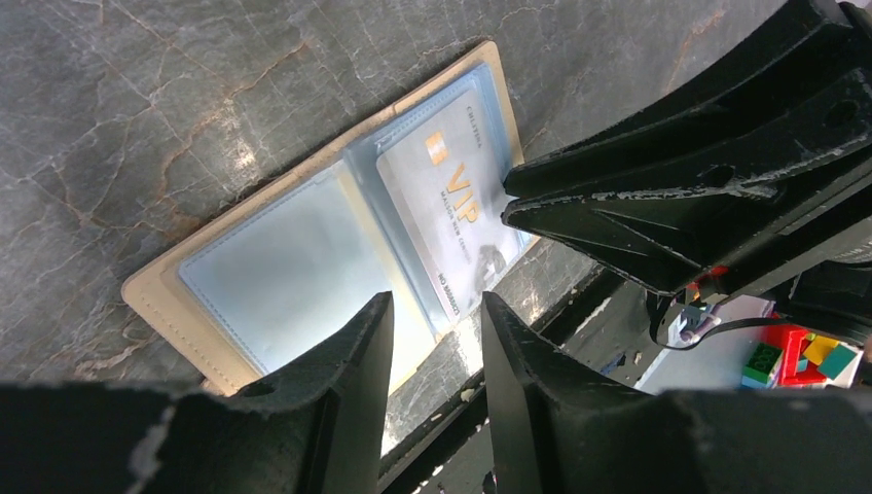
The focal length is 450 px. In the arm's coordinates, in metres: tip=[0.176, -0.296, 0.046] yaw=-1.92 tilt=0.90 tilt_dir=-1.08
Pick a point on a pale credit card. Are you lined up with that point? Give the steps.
Pale credit card: pixel (440, 174)
Going straight down, the gripper lands at: (384, 280)
Offset right in the picture ≈ 0.026 m
Offset up in the picture ≈ 0.039 m
Picture right, in the arm's axes = (cos(yaw), sin(yaw)) = (cos(-1.92), sin(-1.92)) = (-0.342, -0.940)
Picture up, in the arm's axes = (-sin(yaw), cos(yaw)) = (0.940, -0.342)
Move = offset right · picture right + offset up · picture up = 0.026 · (-0.342, -0.940) + 0.039 · (0.940, -0.342) = (0.028, -0.038) m
New position = tip + move = (0.176, -0.296) + (0.028, -0.038) = (0.204, -0.334) m
Distance to move = √(0.028² + (-0.038)²) = 0.047 m
Lined up (within 0.02 m)? 0.047 ≥ 0.02, so no
